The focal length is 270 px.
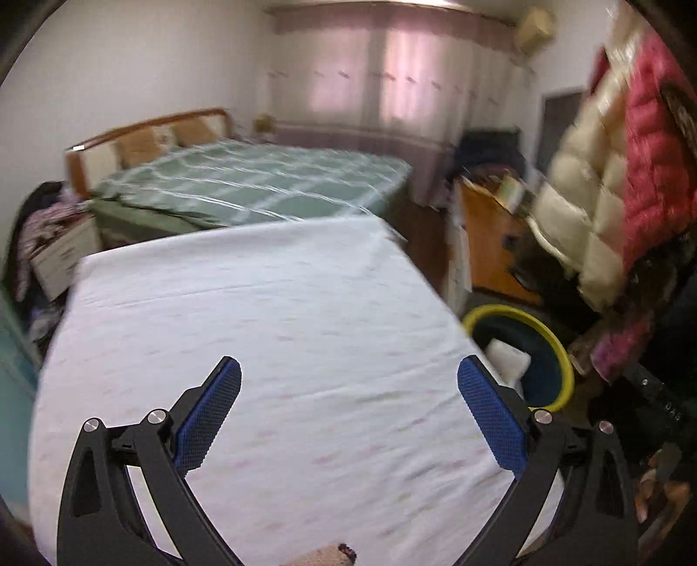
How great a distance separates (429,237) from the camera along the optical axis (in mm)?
2381

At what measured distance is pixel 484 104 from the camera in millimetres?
2171

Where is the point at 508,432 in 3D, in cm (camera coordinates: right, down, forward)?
(5.1, 4.6, 6.4)

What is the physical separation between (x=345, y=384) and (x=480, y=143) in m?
2.723

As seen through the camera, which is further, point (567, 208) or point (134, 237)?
point (134, 237)

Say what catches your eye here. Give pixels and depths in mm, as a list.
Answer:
- white cup (508, 355): 437 mm
- yellow-rimmed trash bin (559, 350): 379 mm
- white-sheeted bed (270, 314): 333 mm
- wooden cabinet (492, 244): 1010 mm
- green checked cover (243, 187): 1288 mm
- wooden headboard (143, 138): 1536 mm

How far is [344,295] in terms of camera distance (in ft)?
1.232

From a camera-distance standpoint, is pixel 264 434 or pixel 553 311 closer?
pixel 264 434

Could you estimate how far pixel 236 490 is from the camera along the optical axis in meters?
0.163

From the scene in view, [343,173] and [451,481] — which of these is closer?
[451,481]

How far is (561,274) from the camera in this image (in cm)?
50.3

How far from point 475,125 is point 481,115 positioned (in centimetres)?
14.9

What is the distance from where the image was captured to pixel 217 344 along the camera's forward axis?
28.4cm

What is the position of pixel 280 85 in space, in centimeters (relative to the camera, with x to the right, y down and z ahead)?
(-84.4, -260.6, 267.5)

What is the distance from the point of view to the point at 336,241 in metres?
0.473

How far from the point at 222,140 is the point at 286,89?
1165 mm

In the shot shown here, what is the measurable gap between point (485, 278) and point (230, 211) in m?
0.998

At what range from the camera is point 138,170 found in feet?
4.696
